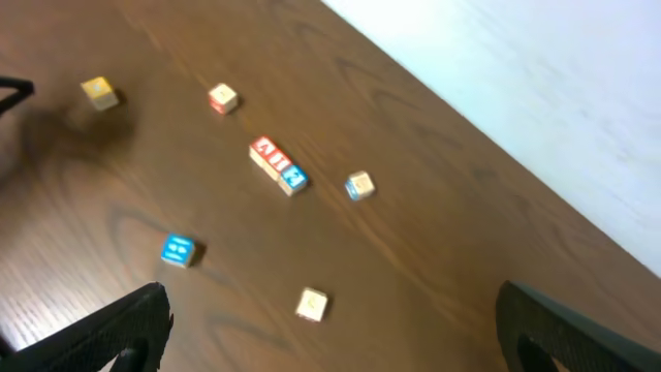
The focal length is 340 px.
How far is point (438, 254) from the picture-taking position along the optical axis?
0.530 meters

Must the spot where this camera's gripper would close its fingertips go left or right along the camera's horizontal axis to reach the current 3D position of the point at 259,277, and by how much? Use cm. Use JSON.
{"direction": "left", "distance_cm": 9.2}

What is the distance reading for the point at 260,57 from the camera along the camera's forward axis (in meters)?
0.612

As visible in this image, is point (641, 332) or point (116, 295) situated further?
point (641, 332)

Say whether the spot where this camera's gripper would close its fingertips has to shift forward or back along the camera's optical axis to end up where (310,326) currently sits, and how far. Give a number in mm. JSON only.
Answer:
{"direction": "forward", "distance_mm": 349}

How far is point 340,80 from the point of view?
63.3 cm

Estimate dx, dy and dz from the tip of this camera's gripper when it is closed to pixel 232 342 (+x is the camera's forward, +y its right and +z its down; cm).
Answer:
(32.1, -11.8, 16.2)

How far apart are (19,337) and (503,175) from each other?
2.448 ft

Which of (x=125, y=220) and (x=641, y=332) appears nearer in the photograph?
(x=125, y=220)

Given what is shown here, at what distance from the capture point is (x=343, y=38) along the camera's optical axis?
0.681m

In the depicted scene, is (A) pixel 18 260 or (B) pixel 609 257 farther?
(B) pixel 609 257

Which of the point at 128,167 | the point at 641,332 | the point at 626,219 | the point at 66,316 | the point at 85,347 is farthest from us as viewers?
the point at 626,219

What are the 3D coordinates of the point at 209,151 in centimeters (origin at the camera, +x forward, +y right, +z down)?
(51.3, -18.1, -5.1)

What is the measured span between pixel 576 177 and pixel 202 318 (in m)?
0.673

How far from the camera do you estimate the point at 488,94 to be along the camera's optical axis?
0.635 m

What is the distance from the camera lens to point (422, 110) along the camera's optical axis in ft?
2.132

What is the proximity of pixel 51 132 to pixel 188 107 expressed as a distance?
0.616 ft

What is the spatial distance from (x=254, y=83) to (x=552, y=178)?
0.591 metres

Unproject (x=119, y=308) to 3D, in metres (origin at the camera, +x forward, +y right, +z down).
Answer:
(0.080, -0.050, 0.030)

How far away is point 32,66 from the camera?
50.5cm

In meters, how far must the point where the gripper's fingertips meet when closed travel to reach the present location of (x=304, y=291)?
0.383

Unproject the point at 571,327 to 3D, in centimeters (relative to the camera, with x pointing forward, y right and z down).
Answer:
(6.5, 4.8, 2.8)

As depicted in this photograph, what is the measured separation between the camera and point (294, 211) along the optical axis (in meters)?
0.505

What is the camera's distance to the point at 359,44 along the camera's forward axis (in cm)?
68.5

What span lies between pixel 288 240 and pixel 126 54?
41.1 cm

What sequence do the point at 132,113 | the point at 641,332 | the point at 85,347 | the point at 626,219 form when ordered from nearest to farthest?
the point at 85,347 < the point at 132,113 < the point at 641,332 < the point at 626,219

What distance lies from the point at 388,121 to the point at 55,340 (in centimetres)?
59.5
